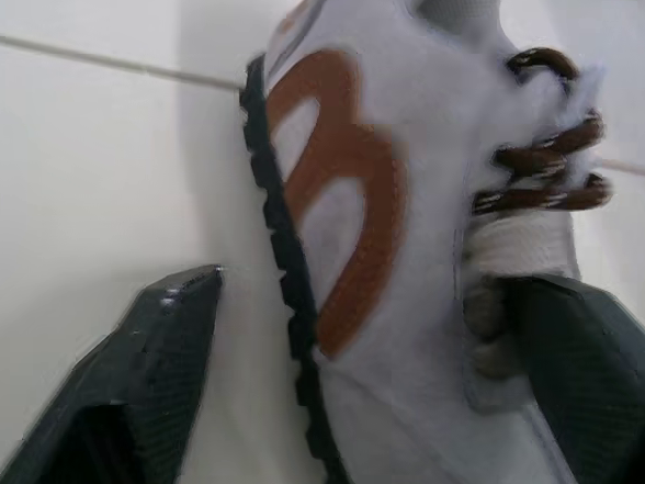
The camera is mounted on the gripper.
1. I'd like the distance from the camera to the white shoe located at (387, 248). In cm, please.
roughly 8.2 cm
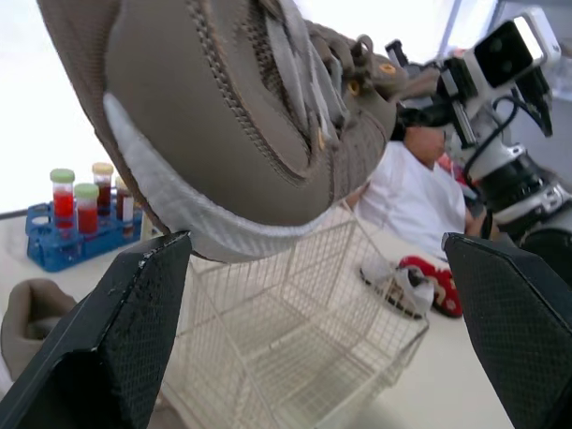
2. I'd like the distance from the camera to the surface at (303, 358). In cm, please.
roughly 48.1 cm
